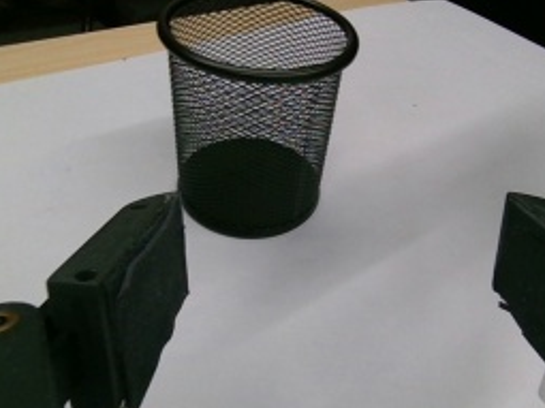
The camera depth at the cup at (255, 116) is 20.0 cm.
From the viewpoint, pixel (150, 97) is farther than pixel (332, 257) by approximately 9.9 cm.
Checking pixel (449, 398) against pixel (1, 238), the one with less depth is pixel (449, 398).
From where the picture was taken, pixel (86, 129) is about 31.2 cm away.
Pixel (422, 92) and pixel (157, 398) differ in depth, and the closer of them is pixel (157, 398).
